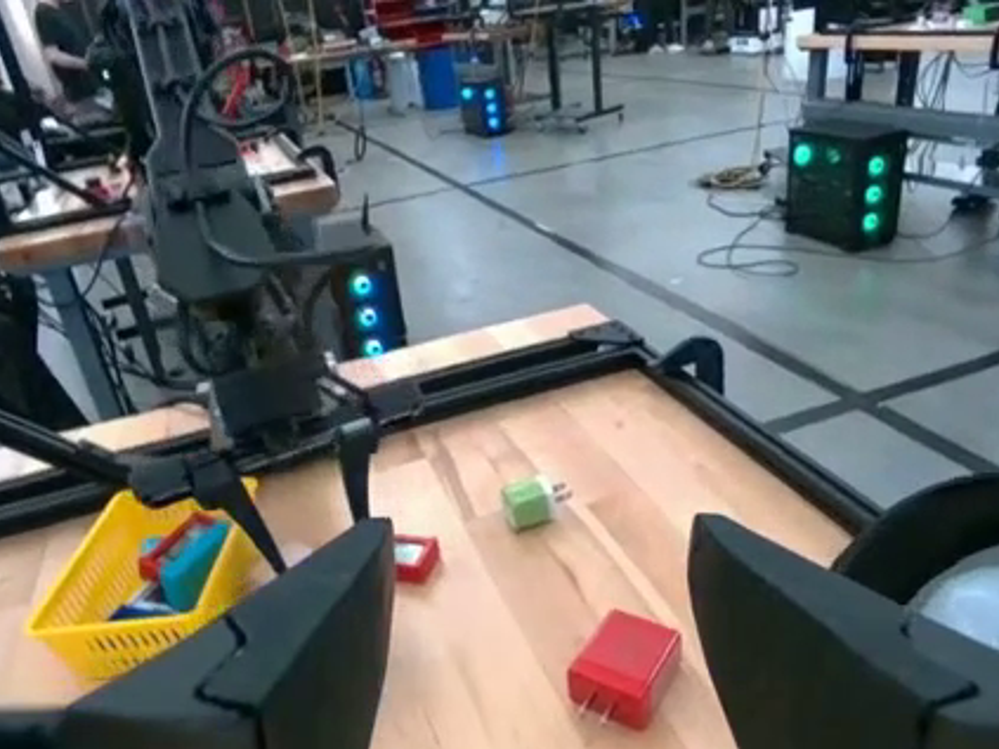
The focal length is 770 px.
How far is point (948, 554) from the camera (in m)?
0.298
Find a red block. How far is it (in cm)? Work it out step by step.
Position in the image: (619, 672)
Edge pixels: (600, 714), (646, 621)
Apparent span = √((646 − 600)² + (714 − 621)²) = 104 px
Physical span ≈ 5.9 cm
Distance from the camera = focal length × physical span / apparent span = 770 × 5.9 / 104 = 43.7 cm
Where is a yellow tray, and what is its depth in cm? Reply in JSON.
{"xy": [100, 648], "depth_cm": 47.6}
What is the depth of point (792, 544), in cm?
53.1
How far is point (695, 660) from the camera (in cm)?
45.4
